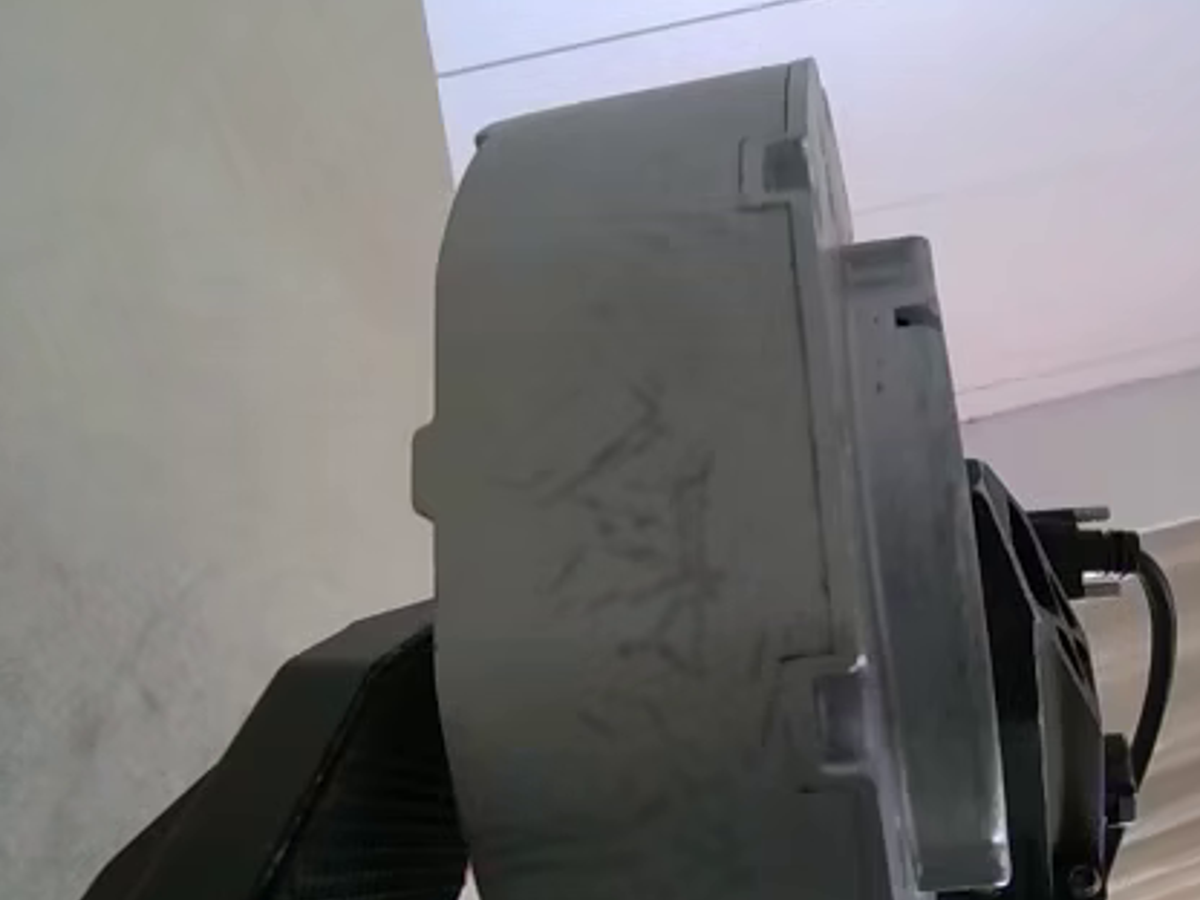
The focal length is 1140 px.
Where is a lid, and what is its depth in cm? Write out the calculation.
Position in the image: (918, 578)
Opposite edges: (885, 243), (964, 890)
Apparent size = sqrt((964 - 885)^2 + (890 - 243)^2) = 652 px
Real size: about 5.1 cm
Distance from the camera = focal length * real size / apparent size = 1140 * 5.1 / 652 = 8.9 cm
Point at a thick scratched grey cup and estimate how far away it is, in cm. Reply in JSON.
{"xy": [644, 607], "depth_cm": 7.4}
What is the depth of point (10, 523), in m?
0.21
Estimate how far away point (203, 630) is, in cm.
27.1
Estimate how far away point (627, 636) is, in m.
0.07
